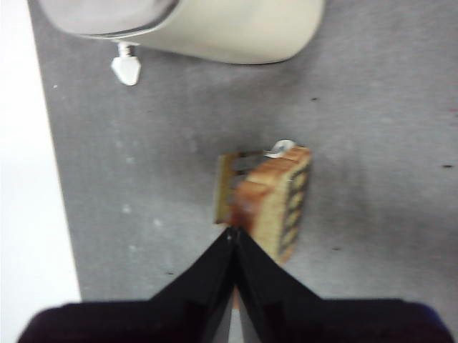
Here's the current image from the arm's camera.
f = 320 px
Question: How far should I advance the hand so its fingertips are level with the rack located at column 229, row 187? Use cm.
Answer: 18.6 centimetres

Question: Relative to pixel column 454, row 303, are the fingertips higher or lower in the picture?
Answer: higher

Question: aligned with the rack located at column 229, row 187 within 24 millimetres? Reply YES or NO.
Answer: NO

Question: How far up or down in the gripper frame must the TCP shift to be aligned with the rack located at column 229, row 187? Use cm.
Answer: down by 5.8 centimetres

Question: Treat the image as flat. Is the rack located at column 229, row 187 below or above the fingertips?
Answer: above

